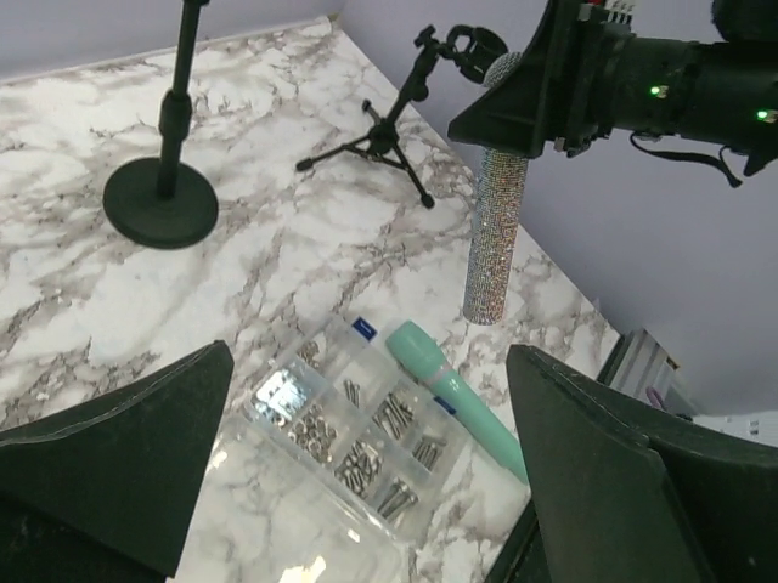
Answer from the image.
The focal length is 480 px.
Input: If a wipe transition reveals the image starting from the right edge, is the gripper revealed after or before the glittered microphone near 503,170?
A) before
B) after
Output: B) after
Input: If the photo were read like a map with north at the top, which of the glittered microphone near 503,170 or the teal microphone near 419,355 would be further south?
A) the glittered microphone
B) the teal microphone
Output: B) the teal microphone
